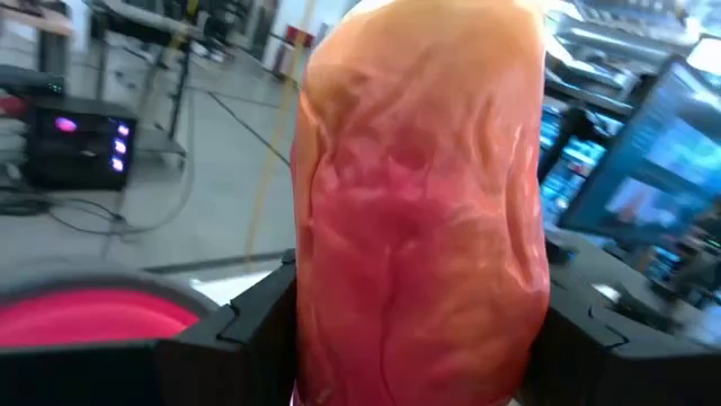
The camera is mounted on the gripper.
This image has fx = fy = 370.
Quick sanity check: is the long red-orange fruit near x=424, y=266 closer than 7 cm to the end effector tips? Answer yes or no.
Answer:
Yes.
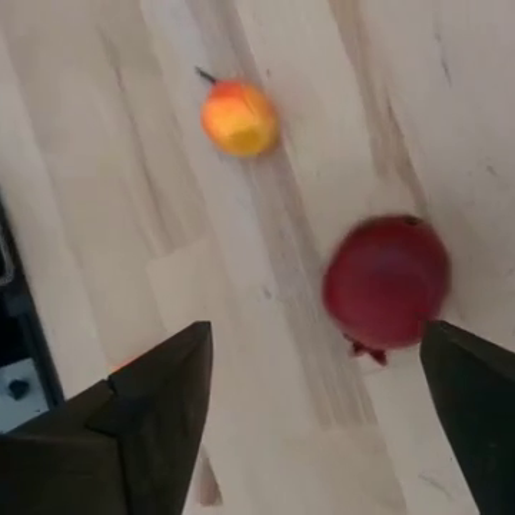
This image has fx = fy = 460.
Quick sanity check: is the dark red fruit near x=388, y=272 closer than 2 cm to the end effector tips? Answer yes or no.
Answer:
No.
